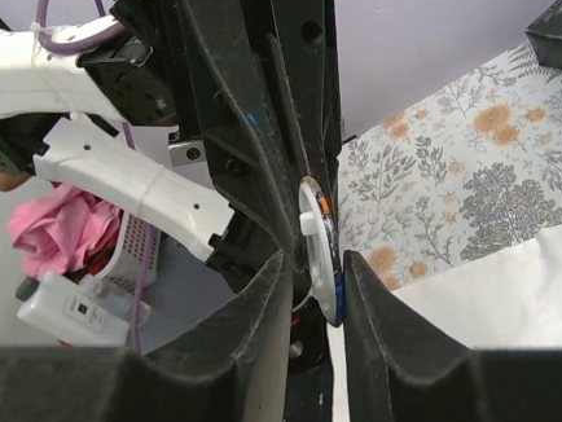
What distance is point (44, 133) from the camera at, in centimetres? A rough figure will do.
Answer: 50
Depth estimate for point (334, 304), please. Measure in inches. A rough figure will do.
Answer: 5
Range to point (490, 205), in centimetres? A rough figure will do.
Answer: 51
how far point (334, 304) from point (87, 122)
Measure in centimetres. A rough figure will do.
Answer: 45
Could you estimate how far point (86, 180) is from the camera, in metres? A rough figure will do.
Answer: 0.51
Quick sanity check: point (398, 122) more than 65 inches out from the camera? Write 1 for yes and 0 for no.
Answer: 0
